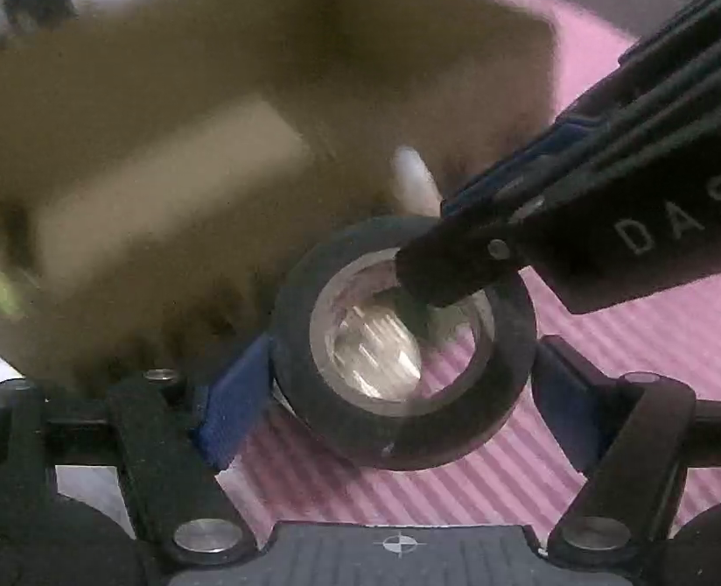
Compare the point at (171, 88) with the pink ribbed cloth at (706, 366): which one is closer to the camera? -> pink ribbed cloth at (706, 366)
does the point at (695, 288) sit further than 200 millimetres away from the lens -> yes
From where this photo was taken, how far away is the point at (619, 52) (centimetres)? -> 41.8
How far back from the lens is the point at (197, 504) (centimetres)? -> 7.3
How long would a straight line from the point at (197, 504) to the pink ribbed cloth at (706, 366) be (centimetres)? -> 25.4
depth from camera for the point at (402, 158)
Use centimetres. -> 23.4
